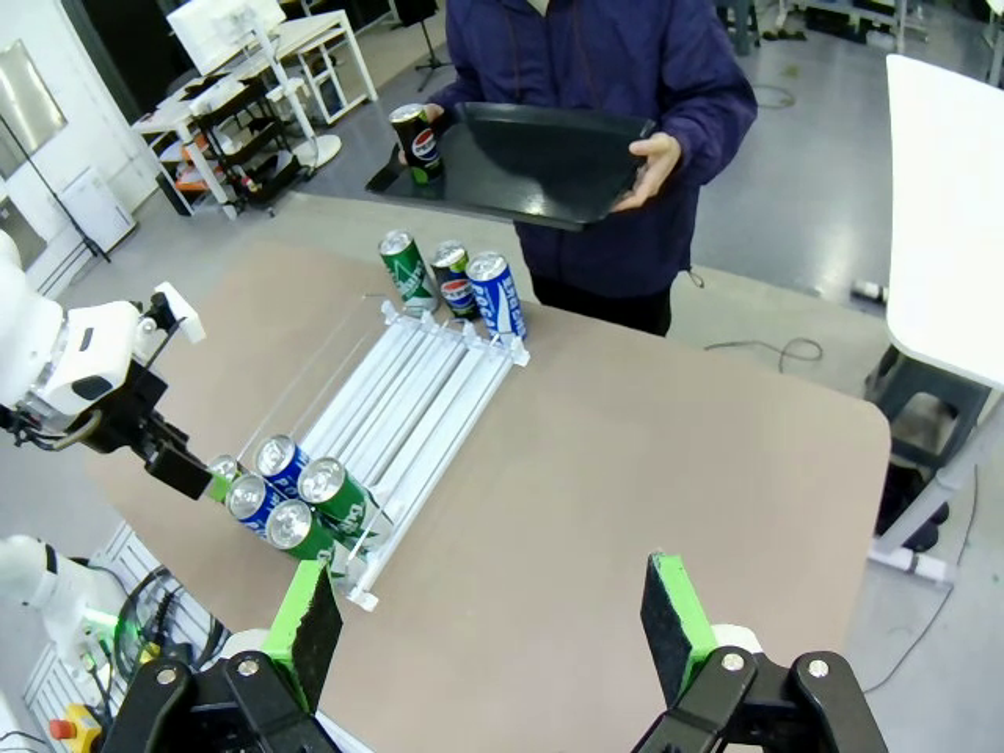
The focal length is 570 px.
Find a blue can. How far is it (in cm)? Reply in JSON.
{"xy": [490, 273], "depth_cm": 67.7}
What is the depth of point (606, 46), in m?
0.57
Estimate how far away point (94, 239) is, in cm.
310.3
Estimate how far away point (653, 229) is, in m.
0.75
